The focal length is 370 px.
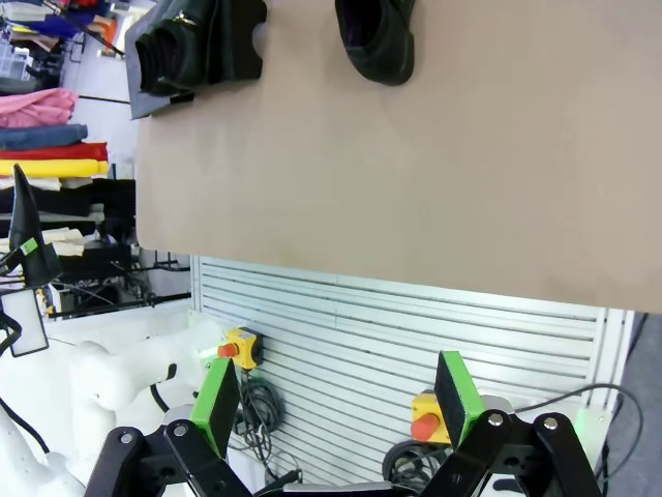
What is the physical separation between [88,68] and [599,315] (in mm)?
5652

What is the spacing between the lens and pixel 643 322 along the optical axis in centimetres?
91.7

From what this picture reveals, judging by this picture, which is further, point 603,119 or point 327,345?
point 327,345

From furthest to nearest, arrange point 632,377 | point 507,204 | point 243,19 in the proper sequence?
point 632,377, point 243,19, point 507,204

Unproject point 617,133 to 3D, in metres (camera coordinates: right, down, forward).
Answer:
(0.313, -0.135, 0.311)

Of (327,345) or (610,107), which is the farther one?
(327,345)

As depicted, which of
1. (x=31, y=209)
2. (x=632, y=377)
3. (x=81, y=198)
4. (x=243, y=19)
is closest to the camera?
(x=243, y=19)

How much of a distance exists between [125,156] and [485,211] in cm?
328.1

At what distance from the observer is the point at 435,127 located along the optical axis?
44.4 centimetres

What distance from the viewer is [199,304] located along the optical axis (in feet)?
3.425

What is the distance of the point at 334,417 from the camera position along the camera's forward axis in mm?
771

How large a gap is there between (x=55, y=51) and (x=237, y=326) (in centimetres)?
648.4

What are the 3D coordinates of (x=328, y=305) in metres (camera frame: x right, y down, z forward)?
(-0.005, 0.100, 0.753)

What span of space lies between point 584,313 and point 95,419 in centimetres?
95.6

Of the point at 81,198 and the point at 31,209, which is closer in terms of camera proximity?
the point at 31,209

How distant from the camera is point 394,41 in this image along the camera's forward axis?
0.400 metres

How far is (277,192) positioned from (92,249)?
104.13 inches

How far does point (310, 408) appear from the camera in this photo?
811 mm

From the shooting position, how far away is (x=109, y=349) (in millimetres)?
1004

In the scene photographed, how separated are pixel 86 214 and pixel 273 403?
1.479 meters

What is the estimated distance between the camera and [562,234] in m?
0.366

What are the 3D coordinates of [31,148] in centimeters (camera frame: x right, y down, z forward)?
(-147.6, -53.0, 137.9)

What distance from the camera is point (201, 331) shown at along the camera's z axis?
0.938 metres
